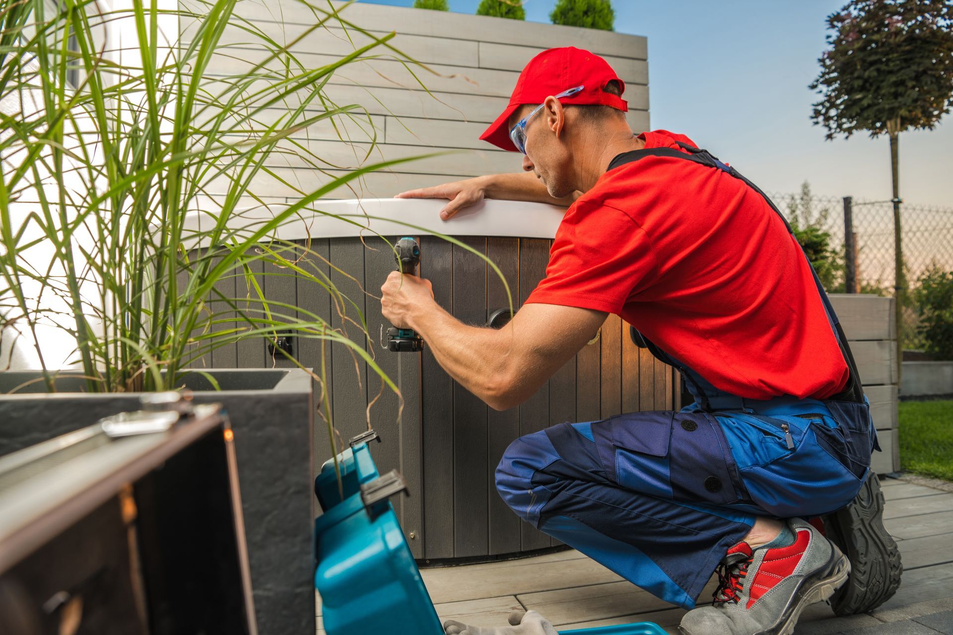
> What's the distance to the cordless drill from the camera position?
1.25 meters, roughly.
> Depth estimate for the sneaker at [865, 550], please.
Around 1.25 meters.
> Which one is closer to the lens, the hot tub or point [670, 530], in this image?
Point [670, 530] is closer.
